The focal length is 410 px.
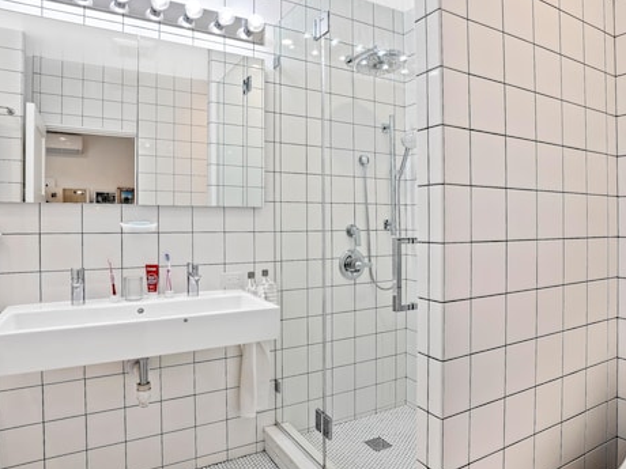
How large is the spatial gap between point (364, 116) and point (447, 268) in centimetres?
82

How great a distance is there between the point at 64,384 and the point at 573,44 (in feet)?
7.61

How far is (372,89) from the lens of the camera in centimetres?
162

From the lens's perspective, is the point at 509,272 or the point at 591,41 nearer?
the point at 509,272

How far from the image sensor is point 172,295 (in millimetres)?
1836

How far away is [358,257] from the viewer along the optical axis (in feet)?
5.66

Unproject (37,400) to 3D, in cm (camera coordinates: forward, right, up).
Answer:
(163, -113, -68)

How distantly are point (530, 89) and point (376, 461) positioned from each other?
4.75 feet

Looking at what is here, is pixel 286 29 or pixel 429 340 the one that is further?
pixel 286 29

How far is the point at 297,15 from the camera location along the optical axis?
78.3 inches

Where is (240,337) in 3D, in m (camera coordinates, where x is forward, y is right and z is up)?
(1.65, -0.30, -0.42)

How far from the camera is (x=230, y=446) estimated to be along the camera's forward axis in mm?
2049

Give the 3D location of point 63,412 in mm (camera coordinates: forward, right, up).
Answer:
(1682, -1051, -747)

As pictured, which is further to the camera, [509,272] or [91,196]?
[91,196]

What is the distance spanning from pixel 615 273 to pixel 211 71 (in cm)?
190

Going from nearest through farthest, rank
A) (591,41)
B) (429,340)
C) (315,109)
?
(429,340) < (591,41) < (315,109)

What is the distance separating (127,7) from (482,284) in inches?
71.8

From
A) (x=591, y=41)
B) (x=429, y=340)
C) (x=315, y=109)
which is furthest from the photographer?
(x=315, y=109)

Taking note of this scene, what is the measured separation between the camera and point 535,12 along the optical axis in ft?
4.22

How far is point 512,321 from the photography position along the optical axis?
1.25m

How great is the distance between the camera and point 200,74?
1911mm

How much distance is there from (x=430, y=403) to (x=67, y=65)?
6.07 feet

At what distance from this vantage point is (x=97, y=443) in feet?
5.74
